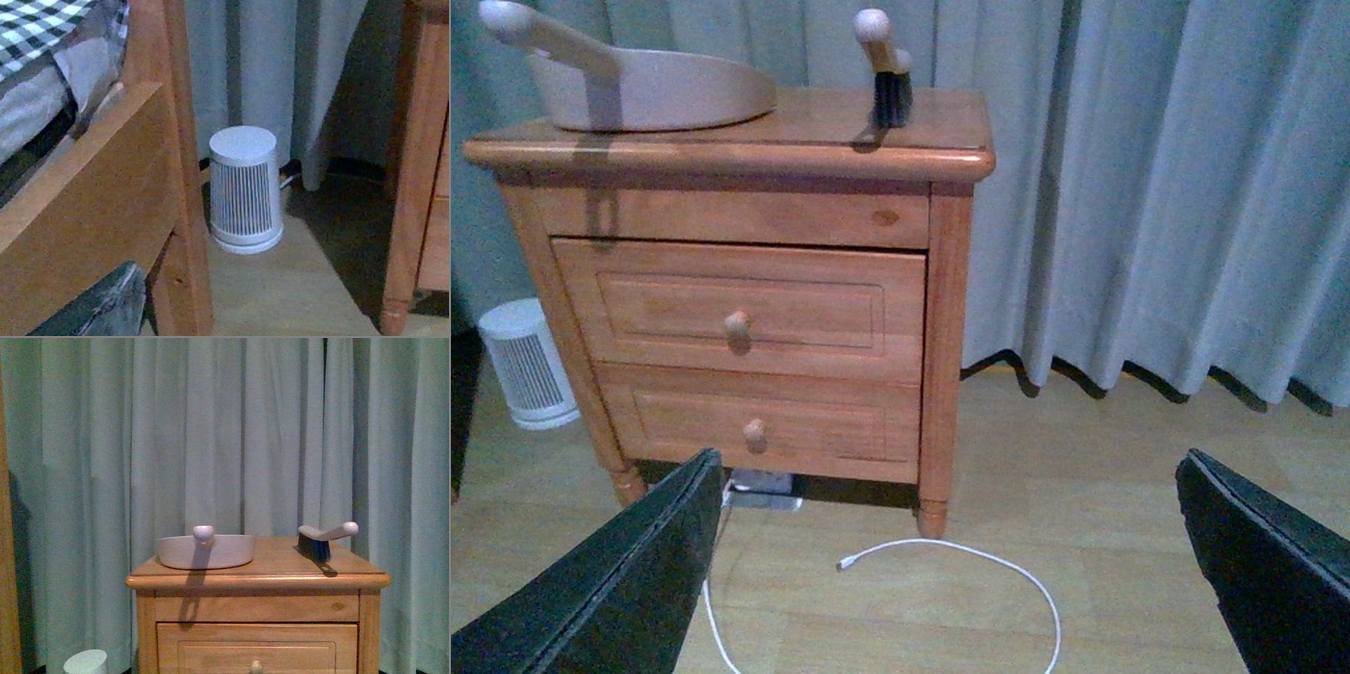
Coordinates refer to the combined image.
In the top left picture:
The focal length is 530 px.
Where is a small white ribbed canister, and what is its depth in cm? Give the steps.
Location: (243, 186)
Edges: (209, 189), (278, 189)
Size in pixels = 278 − 209 = 69 px
Real size ≈ 11.4 cm
Depth = focal length × real size / size in pixels = 530 × 11.4 / 69 = 87.6 cm
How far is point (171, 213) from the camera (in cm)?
52.6
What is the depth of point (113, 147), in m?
0.391
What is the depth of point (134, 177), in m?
0.430
